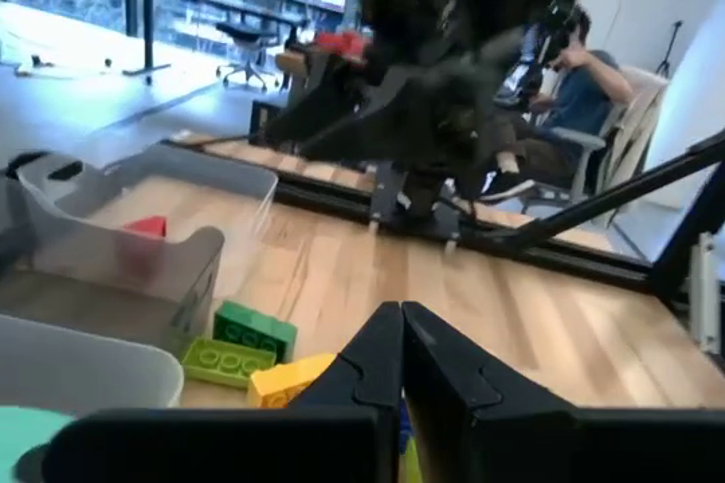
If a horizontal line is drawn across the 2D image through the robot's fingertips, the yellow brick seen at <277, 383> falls below it.
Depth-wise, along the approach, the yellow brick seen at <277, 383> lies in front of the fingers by 14.7 centimeters.
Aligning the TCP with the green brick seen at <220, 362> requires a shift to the left.
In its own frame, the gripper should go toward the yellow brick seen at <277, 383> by 7.0 centimeters to the left and 13.2 centimeters down.
